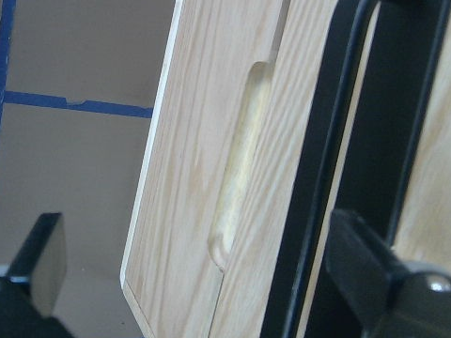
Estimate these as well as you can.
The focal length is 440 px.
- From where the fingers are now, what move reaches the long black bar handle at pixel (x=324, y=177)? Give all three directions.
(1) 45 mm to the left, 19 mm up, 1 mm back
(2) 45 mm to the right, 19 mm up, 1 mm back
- (2)
